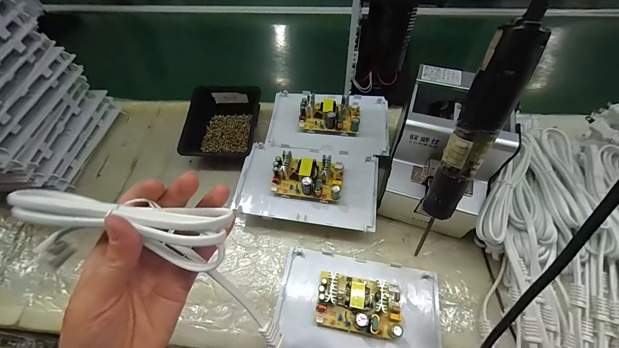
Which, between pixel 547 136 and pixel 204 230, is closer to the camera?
pixel 204 230

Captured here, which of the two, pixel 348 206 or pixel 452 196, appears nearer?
pixel 452 196

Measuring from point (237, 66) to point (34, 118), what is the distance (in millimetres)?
1607

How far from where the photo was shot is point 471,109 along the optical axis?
24.2 centimetres

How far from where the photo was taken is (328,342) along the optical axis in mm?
313

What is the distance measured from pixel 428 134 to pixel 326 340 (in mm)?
274

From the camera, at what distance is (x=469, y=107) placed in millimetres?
243

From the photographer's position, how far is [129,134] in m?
0.518

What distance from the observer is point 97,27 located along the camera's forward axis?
101.2 centimetres

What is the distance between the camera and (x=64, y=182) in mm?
433

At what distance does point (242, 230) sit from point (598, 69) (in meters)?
1.176

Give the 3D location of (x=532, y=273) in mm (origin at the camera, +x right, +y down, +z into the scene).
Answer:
(252, 112, 298)

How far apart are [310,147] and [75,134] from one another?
1.326ft

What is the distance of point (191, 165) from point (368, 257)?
1.109 ft

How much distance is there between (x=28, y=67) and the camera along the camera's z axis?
14.73 inches

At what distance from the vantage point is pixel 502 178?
322 mm

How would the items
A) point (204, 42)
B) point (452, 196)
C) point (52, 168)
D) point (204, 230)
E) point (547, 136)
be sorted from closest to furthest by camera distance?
1. point (204, 230)
2. point (452, 196)
3. point (547, 136)
4. point (52, 168)
5. point (204, 42)

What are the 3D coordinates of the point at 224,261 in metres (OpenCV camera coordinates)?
(-0.118, 0.122, 0.368)

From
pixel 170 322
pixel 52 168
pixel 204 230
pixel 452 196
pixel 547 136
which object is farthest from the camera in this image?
pixel 52 168

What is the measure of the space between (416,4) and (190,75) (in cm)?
151.7

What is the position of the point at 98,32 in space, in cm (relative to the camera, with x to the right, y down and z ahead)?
(-82.5, -55.2, 103.0)

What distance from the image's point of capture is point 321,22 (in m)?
1.103

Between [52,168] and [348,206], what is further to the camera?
[52,168]
